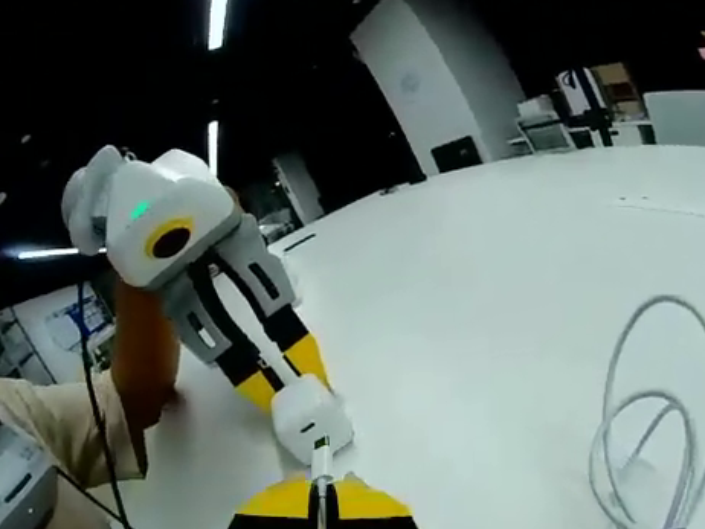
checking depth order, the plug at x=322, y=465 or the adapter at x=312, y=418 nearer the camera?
plug
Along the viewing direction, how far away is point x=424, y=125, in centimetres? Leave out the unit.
282.4
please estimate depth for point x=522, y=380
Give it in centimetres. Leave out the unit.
15.3
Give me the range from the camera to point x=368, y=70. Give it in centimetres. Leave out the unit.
315.4
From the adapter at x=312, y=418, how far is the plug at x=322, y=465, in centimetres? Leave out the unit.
3.1
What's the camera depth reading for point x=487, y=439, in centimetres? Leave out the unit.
12.7
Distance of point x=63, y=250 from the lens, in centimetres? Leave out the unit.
336.0
